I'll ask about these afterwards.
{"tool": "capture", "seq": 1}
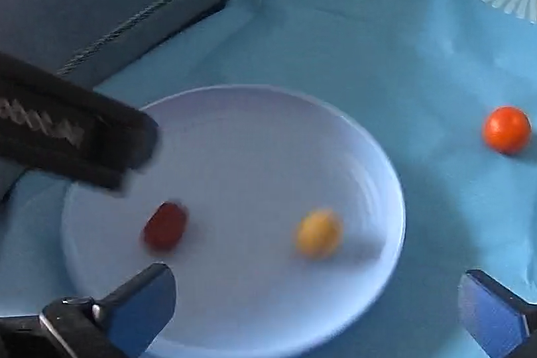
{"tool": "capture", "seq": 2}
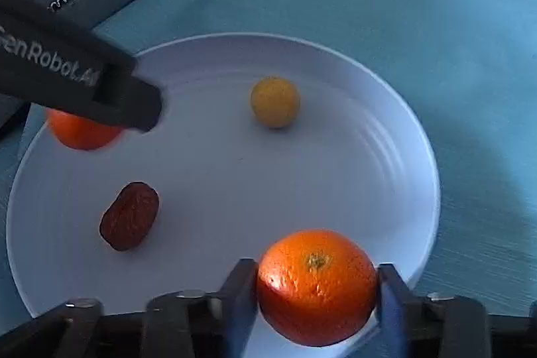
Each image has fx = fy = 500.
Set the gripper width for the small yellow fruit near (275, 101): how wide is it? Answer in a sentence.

I'd estimate 2.7 centimetres.

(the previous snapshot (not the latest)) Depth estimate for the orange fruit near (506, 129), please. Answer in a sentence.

The orange fruit near (506, 129) sits about 35.2 centimetres away.

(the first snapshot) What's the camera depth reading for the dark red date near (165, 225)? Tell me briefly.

Close to 27.0 centimetres.

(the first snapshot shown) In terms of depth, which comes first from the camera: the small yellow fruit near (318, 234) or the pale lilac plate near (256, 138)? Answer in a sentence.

The small yellow fruit is closest.

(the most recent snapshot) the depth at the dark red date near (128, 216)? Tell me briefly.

Approximately 20.8 centimetres.

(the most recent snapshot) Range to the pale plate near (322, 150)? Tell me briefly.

Around 24.7 centimetres.

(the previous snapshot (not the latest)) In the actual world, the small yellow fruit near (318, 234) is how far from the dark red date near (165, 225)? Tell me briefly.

Around 8.6 centimetres.

